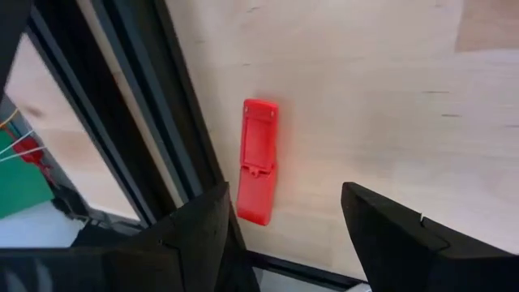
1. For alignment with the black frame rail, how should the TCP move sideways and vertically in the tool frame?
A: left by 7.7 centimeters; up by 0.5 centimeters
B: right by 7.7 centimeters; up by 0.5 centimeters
A
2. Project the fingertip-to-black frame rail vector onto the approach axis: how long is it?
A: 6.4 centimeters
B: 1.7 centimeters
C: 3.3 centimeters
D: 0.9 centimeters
A
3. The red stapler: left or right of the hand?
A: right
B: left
B
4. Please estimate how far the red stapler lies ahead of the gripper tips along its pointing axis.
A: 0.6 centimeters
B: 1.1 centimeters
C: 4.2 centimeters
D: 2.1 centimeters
C
